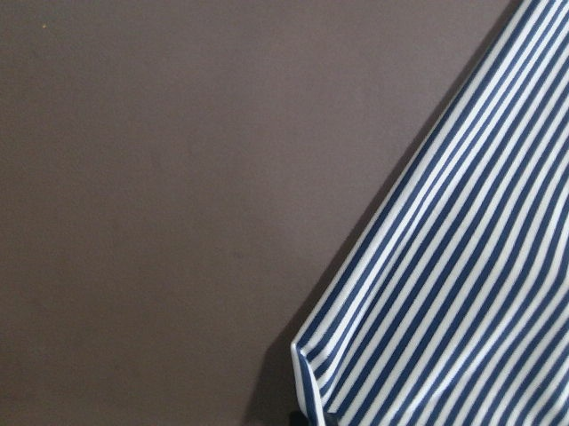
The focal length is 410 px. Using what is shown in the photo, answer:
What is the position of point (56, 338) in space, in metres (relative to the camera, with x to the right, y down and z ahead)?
(-0.084, 0.046, 0.152)

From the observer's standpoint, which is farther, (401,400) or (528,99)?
(528,99)

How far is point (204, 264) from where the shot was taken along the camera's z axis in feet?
0.530

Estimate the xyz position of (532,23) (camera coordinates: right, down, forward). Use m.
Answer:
(0.112, -0.087, 0.186)

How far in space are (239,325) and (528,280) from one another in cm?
12.0

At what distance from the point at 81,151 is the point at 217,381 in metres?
0.103

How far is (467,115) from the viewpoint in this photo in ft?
0.588

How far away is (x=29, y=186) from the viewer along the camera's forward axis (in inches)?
6.16

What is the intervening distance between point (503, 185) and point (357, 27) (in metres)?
0.092

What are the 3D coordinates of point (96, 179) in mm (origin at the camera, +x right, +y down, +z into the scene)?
(-73, -14, 160)

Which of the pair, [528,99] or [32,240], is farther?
[528,99]

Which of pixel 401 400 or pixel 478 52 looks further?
pixel 478 52

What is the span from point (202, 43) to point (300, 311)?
0.382 feet

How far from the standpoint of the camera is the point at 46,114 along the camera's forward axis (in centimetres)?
16.0

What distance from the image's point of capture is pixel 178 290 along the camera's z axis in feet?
0.523

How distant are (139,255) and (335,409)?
95 millimetres

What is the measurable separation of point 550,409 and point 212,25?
0.211 m

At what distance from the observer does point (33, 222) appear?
0.155 m

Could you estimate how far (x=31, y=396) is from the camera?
0.150 meters

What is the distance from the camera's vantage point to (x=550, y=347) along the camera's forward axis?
17.0cm

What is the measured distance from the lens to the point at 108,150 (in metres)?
0.161
